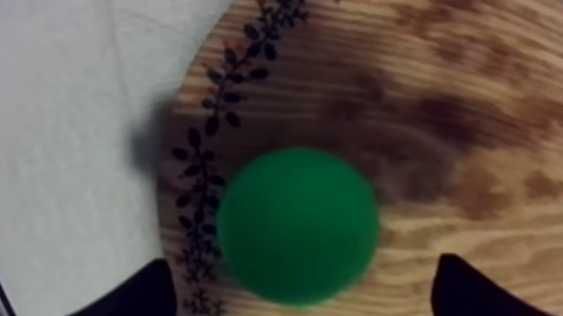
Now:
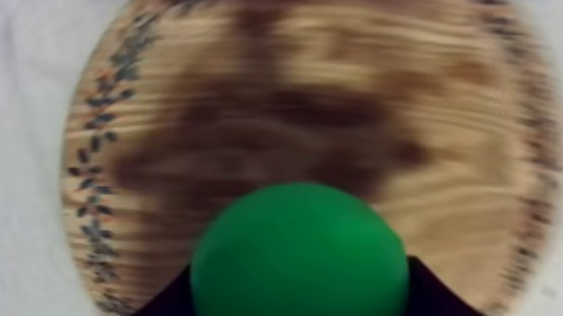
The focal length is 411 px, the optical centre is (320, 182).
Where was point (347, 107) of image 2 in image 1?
[491, 128]
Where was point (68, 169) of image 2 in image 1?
[173, 150]
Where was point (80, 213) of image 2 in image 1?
[181, 203]
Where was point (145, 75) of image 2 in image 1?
[283, 55]
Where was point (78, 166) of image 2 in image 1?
[186, 148]
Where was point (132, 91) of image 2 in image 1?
[265, 72]
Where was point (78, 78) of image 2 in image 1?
[197, 45]
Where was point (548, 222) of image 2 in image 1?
out of view
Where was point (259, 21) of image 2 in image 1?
[416, 19]
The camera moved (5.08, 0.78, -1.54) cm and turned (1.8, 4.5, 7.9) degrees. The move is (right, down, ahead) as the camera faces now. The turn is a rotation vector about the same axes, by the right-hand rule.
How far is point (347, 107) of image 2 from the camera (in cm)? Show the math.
Same point in image 1: (491, 128)
Lens distortion: too large to triangulate
Estimated depth ≈ 21.0 cm
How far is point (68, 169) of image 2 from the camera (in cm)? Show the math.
Same point in image 1: (173, 150)
Lens distortion: too large to triangulate
Estimated depth ≈ 18.6 cm
